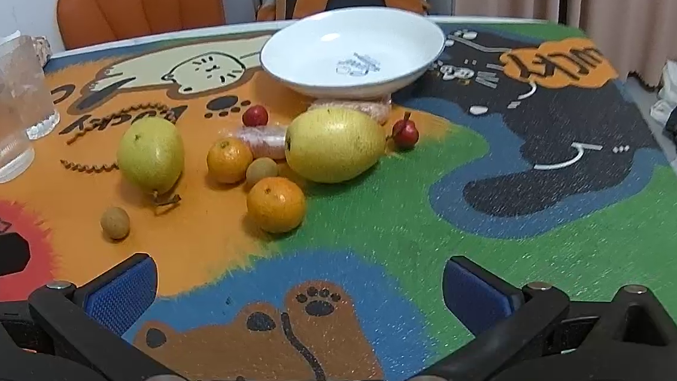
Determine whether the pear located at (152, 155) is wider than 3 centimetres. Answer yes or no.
yes
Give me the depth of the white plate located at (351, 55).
53.2 centimetres
